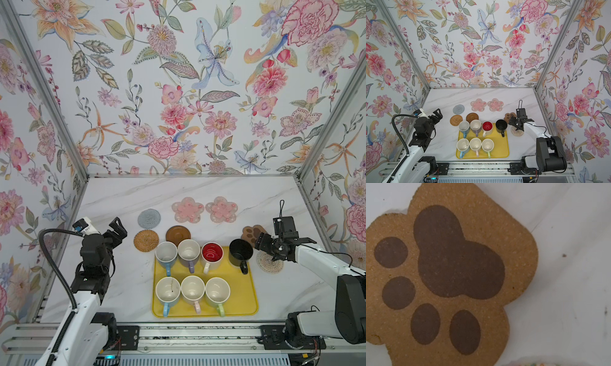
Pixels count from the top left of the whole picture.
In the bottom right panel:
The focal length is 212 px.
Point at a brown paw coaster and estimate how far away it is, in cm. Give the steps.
Location: (446, 274)
Edge pixels: (386, 346), (505, 210)
Apparent span = √((505 - 386)² + (346 - 210)²) = 181 px
Physical span ≈ 11.3 cm
Distance from the camera = focal length × physical span / apparent span = 212 × 11.3 / 181 = 13.2 cm
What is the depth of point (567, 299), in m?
0.119
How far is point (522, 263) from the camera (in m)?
0.121
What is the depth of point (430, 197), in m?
0.136
